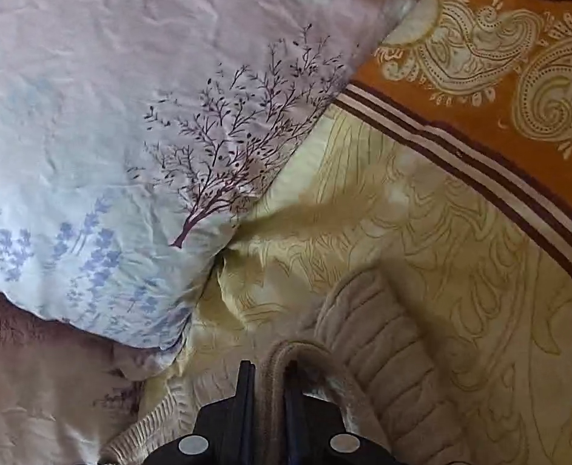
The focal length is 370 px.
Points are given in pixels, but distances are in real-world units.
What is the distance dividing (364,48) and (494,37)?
0.196ft

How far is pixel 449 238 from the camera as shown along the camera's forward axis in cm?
11.5

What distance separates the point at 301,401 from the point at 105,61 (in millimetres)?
133

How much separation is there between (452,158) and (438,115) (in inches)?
0.93

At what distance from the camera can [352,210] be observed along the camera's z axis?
0.524ft

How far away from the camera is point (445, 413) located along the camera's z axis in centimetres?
9.2

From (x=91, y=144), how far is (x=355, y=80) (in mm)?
119

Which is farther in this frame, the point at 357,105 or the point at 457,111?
the point at 357,105

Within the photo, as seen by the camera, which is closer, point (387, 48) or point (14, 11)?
point (14, 11)

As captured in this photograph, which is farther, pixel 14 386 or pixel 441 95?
pixel 14 386

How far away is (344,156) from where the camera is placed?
0.558ft

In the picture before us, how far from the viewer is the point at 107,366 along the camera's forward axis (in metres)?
0.28

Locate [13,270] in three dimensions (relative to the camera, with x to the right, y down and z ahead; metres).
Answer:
(-0.164, 0.018, 0.182)

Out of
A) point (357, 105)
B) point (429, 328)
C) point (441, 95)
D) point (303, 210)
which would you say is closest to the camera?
point (429, 328)

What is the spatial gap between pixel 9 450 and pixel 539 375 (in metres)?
0.39

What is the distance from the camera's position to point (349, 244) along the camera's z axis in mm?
151

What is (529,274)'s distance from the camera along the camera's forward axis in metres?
0.09

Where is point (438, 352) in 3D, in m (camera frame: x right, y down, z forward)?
(0.049, 0.037, 0.109)

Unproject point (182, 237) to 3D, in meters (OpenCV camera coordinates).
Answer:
(-0.055, 0.002, 0.197)

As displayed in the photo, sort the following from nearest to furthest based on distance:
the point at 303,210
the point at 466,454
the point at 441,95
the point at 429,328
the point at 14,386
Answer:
the point at 466,454
the point at 429,328
the point at 441,95
the point at 303,210
the point at 14,386

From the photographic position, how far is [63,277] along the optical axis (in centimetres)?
19.6

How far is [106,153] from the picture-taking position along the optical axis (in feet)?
0.48

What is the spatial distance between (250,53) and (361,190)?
0.243 ft
